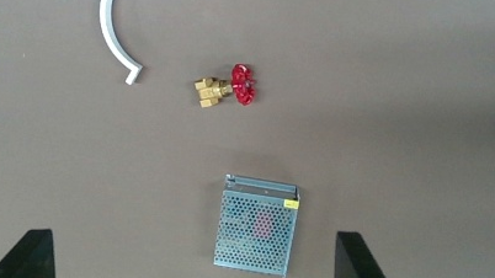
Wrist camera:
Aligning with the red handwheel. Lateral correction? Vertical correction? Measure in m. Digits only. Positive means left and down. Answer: (-0.03, -0.02)
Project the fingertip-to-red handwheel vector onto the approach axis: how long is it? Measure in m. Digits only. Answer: 0.43
